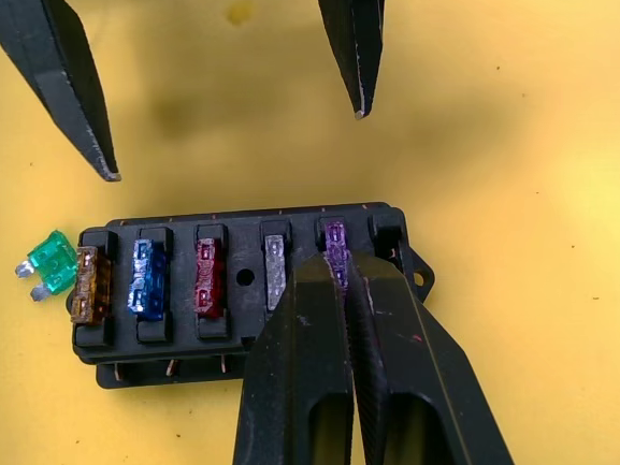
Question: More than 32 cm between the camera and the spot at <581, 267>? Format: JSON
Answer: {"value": false}

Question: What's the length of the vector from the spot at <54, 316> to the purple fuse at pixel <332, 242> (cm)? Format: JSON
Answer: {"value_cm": 9.1}

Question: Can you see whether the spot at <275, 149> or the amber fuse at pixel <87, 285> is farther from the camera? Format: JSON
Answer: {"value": "spot at <275, 149>"}

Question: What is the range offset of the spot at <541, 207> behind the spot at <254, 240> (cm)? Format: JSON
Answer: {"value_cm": 3.2}

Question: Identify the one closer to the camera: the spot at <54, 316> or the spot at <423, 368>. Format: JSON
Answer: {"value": "spot at <423, 368>"}

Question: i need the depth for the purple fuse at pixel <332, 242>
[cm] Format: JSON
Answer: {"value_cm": 10.8}

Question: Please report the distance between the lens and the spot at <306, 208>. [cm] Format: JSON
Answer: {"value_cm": 12.2}

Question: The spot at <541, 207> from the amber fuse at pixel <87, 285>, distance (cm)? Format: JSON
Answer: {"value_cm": 14.2}

